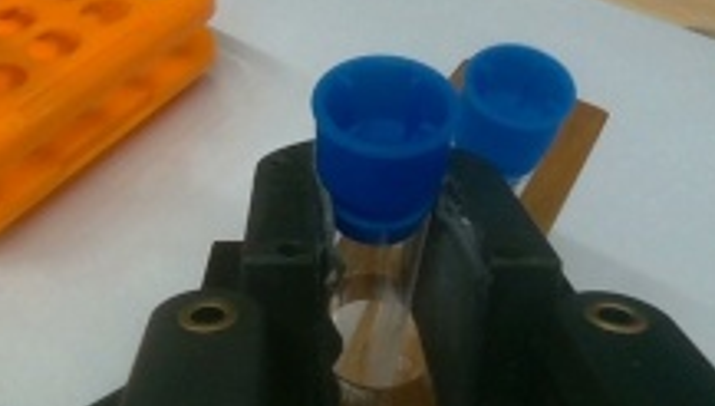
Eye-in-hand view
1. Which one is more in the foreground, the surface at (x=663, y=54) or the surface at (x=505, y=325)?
the surface at (x=505, y=325)
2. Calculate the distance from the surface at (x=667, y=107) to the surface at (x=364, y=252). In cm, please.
24.0 cm
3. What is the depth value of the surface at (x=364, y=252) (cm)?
8.8 cm
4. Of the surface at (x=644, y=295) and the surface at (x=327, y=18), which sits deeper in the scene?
the surface at (x=327, y=18)
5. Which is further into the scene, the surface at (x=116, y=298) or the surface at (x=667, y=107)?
the surface at (x=667, y=107)
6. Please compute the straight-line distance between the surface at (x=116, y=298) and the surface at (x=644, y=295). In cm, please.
16.5 cm
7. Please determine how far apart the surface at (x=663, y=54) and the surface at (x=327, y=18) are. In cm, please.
14.4 cm
